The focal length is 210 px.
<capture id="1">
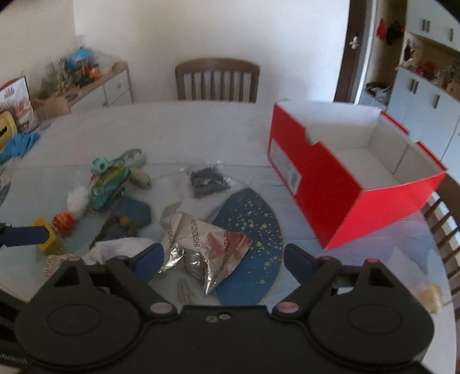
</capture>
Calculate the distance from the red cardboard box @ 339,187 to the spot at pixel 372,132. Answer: The distance separating the red cardboard box @ 339,187 and the spot at pixel 372,132 is roughly 32.3 centimeters.
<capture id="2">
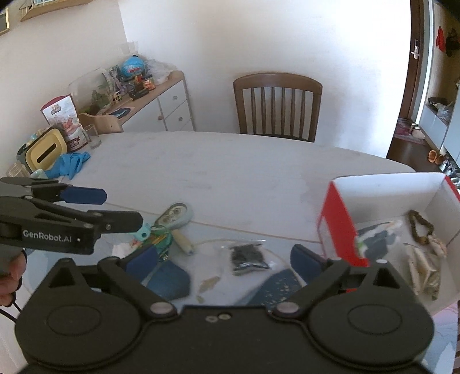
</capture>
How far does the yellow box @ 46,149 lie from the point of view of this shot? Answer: From the look of it, the yellow box @ 46,149 is 55.4 centimeters from the camera.
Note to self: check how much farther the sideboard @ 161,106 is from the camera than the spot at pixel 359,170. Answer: From the viewpoint, the sideboard @ 161,106 is farther than the spot at pixel 359,170 by approximately 54.7 centimeters.
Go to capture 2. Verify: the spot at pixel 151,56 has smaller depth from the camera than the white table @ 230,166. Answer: no
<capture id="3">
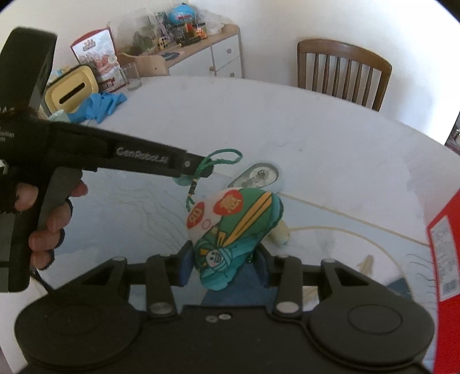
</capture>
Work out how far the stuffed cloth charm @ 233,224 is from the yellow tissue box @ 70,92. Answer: The real-world distance between the stuffed cloth charm @ 233,224 and the yellow tissue box @ 70,92 is approximately 65.9 centimeters.
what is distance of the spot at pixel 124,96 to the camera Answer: The spot at pixel 124,96 sits 50.6 centimeters from the camera.
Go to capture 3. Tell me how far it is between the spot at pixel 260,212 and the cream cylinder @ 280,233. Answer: The segment joining the spot at pixel 260,212 and the cream cylinder @ 280,233 has a length of 9.4 centimeters.
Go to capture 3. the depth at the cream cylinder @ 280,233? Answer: Along the camera's viewing axis, the cream cylinder @ 280,233 is 20.9 centimeters out.
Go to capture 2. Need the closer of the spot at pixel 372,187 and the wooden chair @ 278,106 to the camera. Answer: Measured from the camera, the closer of the spot at pixel 372,187 and the wooden chair @ 278,106 is the spot at pixel 372,187.
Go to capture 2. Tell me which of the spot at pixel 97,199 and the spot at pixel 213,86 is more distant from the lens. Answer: Comparing the spot at pixel 213,86 and the spot at pixel 97,199, the more distant object is the spot at pixel 213,86.
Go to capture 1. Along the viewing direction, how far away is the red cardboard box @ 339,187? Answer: Seen from the camera, the red cardboard box @ 339,187 lies at a depth of 20.6 centimeters.
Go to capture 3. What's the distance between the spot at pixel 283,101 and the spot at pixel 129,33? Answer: The vector from the spot at pixel 283,101 to the spot at pixel 129,33 has a length of 73.1 centimeters.
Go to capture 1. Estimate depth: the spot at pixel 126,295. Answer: The range from the camera to the spot at pixel 126,295 is 6.3 centimeters.
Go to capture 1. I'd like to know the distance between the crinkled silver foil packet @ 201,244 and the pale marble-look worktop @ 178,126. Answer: The vector from the crinkled silver foil packet @ 201,244 to the pale marble-look worktop @ 178,126 has a length of 34.2 centimeters.
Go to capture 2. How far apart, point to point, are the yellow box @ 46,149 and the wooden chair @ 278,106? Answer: The distance of the yellow box @ 46,149 from the wooden chair @ 278,106 is about 110.5 centimeters.
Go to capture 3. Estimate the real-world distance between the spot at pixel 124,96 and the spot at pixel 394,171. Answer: A string stretched from the spot at pixel 124,96 to the spot at pixel 394,171 would measure 65.1 centimeters.
